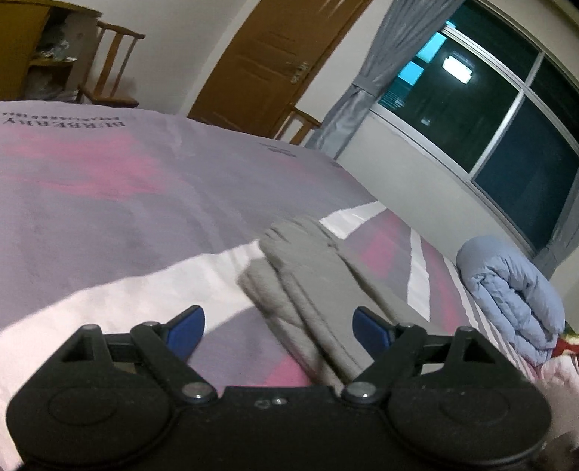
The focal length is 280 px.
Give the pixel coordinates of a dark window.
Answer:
[492,103]

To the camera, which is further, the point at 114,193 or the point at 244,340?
the point at 114,193

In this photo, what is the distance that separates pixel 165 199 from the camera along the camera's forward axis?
0.25 meters

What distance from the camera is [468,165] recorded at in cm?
149.3

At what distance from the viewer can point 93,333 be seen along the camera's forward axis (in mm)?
77

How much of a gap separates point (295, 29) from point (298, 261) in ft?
6.72

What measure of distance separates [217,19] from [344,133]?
136.6 cm

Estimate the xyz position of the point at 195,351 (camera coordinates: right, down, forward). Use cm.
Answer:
(-5.3, 6.5, 14.0)

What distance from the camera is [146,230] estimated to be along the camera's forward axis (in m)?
0.20

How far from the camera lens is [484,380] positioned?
5.2 centimetres

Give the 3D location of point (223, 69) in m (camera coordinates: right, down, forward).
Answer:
(-0.511, -1.312, 1.880)

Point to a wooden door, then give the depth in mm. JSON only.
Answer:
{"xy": [272, 58], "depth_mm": 1723}

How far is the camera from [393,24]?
131.5 cm

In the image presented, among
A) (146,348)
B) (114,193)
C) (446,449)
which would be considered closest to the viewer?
(446,449)

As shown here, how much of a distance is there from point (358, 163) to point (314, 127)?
36.9 centimetres

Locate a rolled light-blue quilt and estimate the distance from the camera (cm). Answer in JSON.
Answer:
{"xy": [511, 290], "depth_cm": 73.7}

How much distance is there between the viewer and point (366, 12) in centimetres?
143.0

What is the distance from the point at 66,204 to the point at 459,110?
1.99m

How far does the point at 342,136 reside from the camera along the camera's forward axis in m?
1.61

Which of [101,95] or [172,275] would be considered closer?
[172,275]
